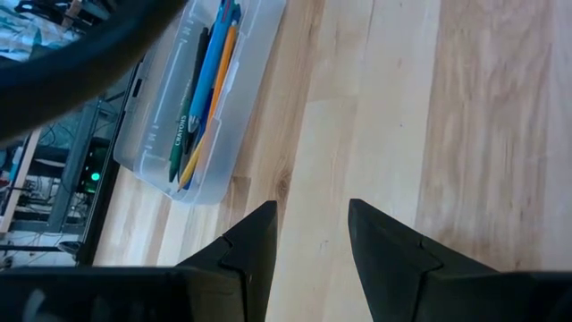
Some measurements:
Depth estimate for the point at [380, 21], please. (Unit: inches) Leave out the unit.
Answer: 7.2
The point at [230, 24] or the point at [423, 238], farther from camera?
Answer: point at [230, 24]
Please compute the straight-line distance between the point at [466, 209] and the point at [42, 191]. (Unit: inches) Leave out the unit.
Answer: 125.4
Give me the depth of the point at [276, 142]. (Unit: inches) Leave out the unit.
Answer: 8.8
